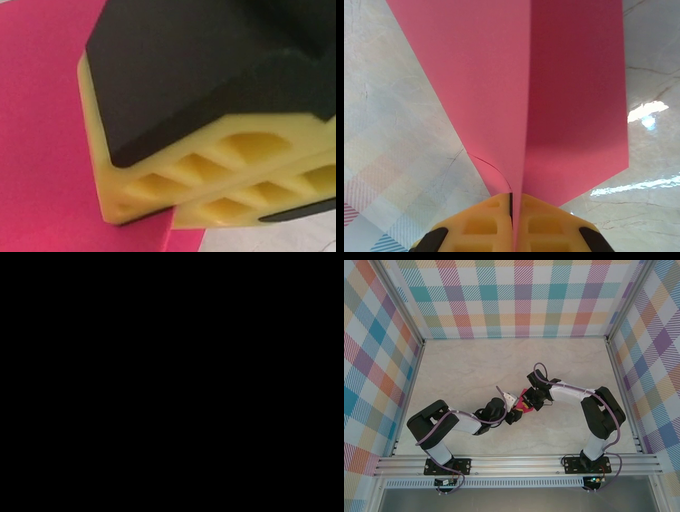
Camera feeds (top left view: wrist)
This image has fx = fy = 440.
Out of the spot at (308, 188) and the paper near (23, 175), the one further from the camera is the paper near (23, 175).
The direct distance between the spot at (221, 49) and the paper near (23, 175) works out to 99 mm.
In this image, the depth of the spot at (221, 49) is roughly 63 mm.
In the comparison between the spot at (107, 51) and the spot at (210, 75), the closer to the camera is the spot at (210, 75).
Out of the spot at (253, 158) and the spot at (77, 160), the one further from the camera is the spot at (77, 160).
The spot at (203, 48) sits 66 mm from the camera.
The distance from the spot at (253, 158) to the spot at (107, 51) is 37 mm.
